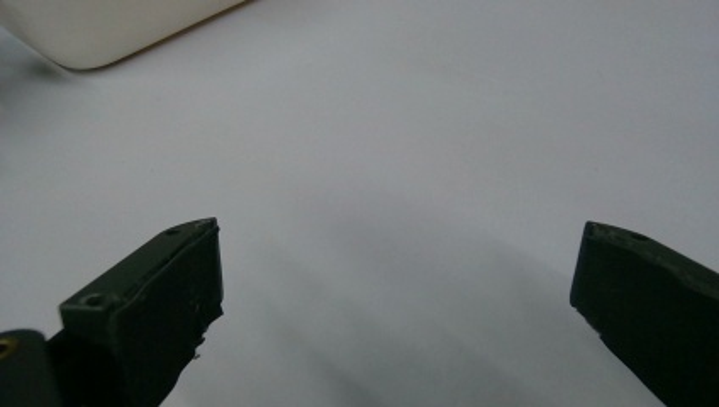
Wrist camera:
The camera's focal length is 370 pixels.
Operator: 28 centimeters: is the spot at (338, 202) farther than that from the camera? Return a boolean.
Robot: False
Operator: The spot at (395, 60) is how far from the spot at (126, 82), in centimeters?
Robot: Approx. 19.7 centimeters
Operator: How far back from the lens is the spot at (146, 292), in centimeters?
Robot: Approx. 6.2 centimeters
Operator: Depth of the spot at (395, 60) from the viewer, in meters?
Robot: Approx. 0.250 meters
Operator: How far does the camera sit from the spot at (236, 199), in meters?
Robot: Approx. 0.181 meters
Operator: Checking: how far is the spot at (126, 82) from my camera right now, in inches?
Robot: Approx. 10.6 inches
